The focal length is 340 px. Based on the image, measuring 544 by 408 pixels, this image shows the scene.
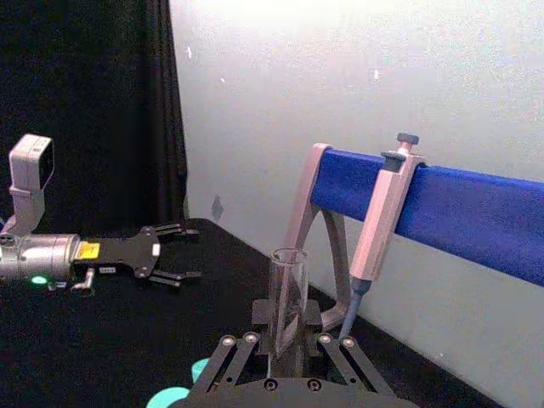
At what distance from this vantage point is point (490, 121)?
0.345 metres

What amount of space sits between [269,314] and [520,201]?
20.7 cm

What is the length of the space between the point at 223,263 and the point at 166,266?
0.383 ft

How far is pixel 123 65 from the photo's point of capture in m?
0.907

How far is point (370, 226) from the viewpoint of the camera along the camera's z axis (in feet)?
0.977

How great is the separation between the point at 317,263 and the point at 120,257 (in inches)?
13.13

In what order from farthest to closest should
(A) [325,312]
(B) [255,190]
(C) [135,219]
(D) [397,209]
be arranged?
1. (C) [135,219]
2. (B) [255,190]
3. (A) [325,312]
4. (D) [397,209]

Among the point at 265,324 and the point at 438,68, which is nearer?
the point at 265,324

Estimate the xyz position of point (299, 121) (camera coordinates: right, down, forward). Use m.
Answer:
(0.052, -0.145, 0.585)

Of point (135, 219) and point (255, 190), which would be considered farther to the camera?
point (135, 219)

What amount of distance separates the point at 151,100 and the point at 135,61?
0.110 meters

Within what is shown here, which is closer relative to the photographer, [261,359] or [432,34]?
[261,359]

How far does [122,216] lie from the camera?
0.999 meters

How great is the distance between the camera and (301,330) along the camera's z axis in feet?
0.458

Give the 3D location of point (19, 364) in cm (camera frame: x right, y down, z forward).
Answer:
(-30.8, 19.7, 40.8)

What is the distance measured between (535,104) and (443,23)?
0.133 metres

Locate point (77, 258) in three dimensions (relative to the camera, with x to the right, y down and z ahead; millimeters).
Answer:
(-227, 65, 393)

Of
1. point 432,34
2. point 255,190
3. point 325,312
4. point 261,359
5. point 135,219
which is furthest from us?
point 135,219

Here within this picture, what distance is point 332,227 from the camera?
0.452 metres

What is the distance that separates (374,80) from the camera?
0.450 meters

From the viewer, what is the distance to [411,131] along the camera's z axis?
418mm

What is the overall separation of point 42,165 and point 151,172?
2.385 ft

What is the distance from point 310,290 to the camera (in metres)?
0.596
